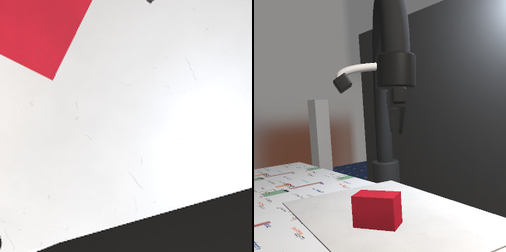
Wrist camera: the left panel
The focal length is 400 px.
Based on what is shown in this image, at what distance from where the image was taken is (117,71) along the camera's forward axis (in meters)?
0.25

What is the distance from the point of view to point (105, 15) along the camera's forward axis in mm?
234

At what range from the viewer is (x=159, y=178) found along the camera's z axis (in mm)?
292

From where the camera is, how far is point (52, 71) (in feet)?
0.64

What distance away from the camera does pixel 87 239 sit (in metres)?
0.87
